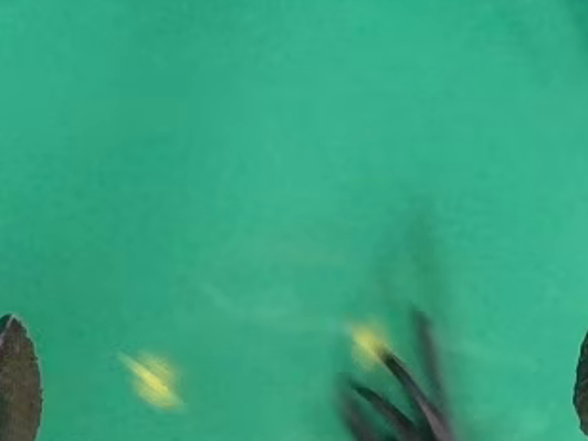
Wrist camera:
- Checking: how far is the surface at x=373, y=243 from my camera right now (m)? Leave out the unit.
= 0.262
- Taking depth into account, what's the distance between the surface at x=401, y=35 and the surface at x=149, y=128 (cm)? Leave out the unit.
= 9.5
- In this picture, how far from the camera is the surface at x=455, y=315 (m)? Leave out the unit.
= 0.262
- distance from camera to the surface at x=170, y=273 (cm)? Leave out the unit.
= 24.1
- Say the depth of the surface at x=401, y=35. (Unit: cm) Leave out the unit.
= 29.1
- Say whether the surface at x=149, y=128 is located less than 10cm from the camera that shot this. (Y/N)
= N
